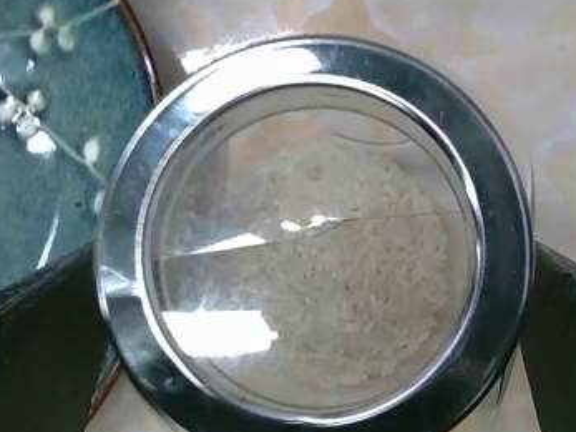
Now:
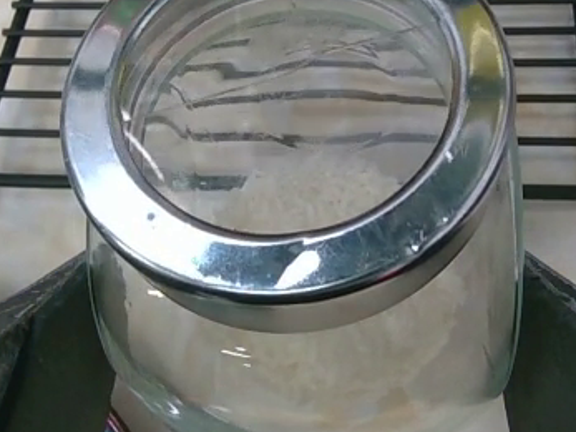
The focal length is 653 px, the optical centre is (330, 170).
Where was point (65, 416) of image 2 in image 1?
on the gripper
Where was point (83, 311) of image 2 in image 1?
on the gripper
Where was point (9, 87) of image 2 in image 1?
out of view
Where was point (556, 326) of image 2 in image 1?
on the gripper
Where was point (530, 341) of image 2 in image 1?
on the gripper
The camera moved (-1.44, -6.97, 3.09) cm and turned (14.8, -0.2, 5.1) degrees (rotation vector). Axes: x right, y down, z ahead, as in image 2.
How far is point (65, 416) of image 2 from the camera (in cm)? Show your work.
Same point in image 1: it moves with the camera, so can't triangulate
Estimated depth ≈ 10.7 cm
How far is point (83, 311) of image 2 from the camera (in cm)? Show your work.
Same point in image 1: it moves with the camera, so can't triangulate
Estimated depth ≈ 11.6 cm
